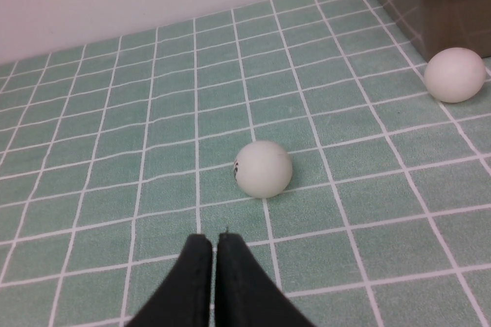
Query: open gripper how much for the ball @ x=261, y=166 in mm?
Result: 40 mm
Query: the depth at the ball @ x=261, y=166 in mm?
Result: 291 mm
